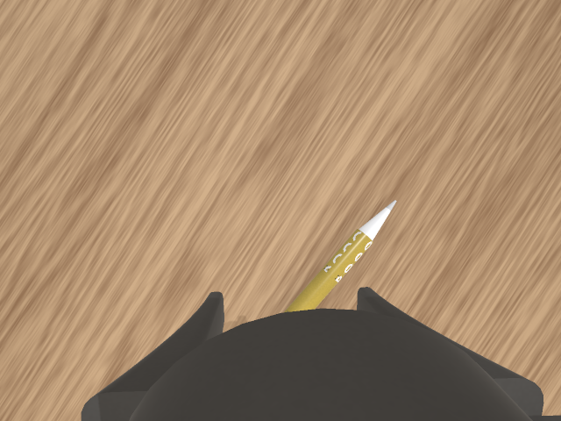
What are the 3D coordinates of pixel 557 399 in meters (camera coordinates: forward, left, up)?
(0.204, -0.161, -0.110)

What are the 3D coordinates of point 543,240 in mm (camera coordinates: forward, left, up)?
(204, -152, -18)

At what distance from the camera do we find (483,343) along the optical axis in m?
0.20

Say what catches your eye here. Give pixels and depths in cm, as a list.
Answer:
- marker (339, 263): 18.9 cm

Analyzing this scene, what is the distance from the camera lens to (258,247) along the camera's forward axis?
199mm

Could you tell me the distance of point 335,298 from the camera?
200mm

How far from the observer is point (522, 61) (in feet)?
0.67

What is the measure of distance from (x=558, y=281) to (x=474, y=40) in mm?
148

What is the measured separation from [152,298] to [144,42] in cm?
14.8

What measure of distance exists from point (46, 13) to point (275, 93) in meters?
0.14

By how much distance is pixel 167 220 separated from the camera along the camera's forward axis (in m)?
0.20

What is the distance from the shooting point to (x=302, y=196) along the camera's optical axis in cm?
19.9

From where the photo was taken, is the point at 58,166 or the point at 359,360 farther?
the point at 58,166

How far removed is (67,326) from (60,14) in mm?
180

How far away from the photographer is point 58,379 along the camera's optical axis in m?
0.20

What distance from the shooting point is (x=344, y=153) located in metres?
0.20
